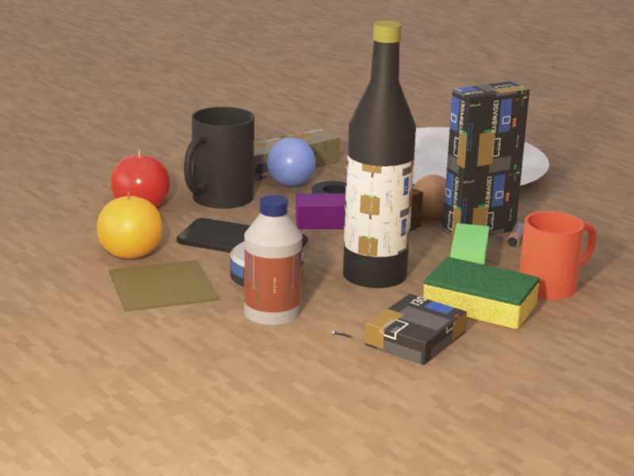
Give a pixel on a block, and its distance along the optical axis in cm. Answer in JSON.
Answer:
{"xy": [470, 243], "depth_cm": 151.8}

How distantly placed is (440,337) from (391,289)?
0.523ft

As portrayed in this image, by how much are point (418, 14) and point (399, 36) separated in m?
1.32

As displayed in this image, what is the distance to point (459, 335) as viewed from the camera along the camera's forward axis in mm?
1376

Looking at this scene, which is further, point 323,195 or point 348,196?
point 323,195

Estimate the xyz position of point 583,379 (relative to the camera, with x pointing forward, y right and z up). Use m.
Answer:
(1.303, 0.271, -0.144)

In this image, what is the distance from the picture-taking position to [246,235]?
54.24 inches

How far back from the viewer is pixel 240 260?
1.46 m

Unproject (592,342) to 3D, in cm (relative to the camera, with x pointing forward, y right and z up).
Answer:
(137.7, 29.6, -11.2)

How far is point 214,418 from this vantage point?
3.988 feet

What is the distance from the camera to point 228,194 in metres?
1.68

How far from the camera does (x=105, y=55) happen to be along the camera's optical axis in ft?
7.69

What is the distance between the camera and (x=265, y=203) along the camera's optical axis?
4.458 feet

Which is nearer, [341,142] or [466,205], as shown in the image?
[466,205]

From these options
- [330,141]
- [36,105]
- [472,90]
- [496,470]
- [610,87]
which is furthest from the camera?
[610,87]

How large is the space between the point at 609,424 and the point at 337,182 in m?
0.62

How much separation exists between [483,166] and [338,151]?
32.5 cm

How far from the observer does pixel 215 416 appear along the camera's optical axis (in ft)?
4.00
